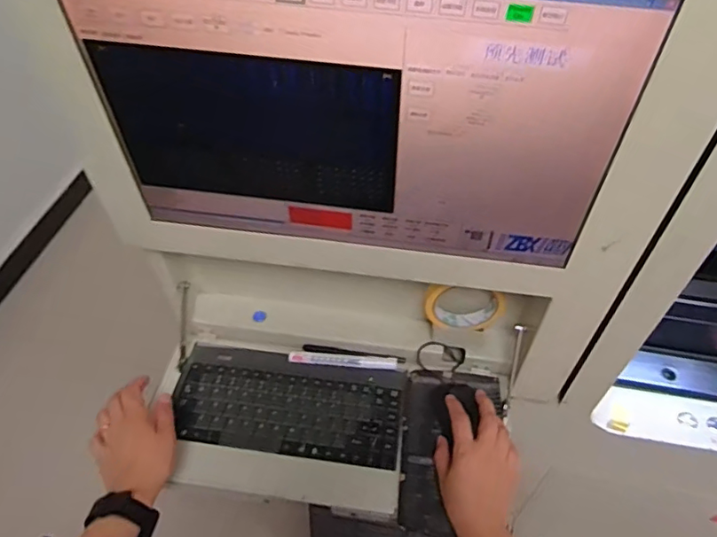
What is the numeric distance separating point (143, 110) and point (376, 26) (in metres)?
0.21

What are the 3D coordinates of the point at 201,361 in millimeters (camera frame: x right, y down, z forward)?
(-202, 122, 717)

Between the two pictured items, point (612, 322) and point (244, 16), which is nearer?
point (244, 16)

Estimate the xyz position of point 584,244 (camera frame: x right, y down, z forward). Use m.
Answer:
(0.203, -0.022, 0.482)

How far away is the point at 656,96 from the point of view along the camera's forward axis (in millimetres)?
364

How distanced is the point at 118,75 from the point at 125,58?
16mm

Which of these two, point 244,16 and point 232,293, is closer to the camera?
point 244,16

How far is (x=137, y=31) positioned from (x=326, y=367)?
17.50 inches

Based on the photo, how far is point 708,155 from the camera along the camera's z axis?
0.39 meters

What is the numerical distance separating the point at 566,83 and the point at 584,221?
136mm

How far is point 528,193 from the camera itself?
450mm

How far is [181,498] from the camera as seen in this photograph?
3.687ft

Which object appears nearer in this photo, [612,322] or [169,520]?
[612,322]

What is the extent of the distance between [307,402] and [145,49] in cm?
43.2

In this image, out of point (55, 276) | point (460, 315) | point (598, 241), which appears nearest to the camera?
point (598, 241)

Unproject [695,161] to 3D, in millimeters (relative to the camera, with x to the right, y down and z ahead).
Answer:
(251, -80, 396)

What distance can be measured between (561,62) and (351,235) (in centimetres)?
23.9

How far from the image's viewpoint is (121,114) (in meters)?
0.46

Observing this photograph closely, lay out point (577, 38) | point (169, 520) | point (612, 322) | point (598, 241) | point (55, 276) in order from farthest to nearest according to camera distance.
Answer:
point (55, 276) → point (169, 520) → point (612, 322) → point (598, 241) → point (577, 38)

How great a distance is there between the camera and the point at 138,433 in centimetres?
58.5

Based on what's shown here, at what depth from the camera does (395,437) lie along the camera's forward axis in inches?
25.79

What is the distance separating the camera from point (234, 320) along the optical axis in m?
0.80

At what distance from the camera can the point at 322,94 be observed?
417mm
